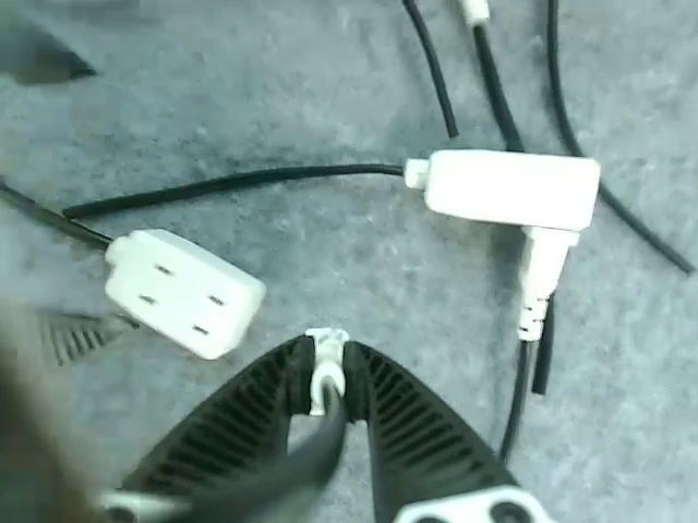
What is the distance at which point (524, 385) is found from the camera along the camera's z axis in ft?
0.581

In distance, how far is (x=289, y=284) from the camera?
0.606 ft

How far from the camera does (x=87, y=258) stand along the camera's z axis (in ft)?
0.625

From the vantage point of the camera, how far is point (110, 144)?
184 millimetres

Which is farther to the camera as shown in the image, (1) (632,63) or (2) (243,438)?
(1) (632,63)

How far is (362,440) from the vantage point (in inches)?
7.42

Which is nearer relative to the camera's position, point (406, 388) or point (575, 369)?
point (406, 388)

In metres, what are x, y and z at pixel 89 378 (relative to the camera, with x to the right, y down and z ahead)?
(-0.108, 0.046, 0.196)

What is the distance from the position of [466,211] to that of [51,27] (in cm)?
16.6

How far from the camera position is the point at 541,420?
0.598 ft

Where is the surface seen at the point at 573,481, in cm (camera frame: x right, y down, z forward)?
(7.9, 8.2, 18.4)

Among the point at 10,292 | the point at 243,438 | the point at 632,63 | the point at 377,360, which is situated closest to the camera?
the point at 243,438

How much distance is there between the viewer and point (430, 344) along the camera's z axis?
18.2 centimetres

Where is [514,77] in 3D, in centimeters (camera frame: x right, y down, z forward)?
(5.2, -6.3, 17.0)

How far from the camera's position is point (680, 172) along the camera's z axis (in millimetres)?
168

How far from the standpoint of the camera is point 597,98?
0.552 ft

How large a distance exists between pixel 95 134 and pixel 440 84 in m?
0.128

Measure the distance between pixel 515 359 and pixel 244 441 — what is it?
118mm

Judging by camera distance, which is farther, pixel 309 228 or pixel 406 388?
pixel 309 228

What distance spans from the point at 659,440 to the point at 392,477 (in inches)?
5.61

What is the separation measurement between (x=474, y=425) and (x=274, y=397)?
10.5 centimetres

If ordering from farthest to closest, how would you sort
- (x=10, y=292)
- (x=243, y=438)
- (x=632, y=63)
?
(x=10, y=292)
(x=632, y=63)
(x=243, y=438)

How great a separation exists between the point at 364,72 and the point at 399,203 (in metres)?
0.047
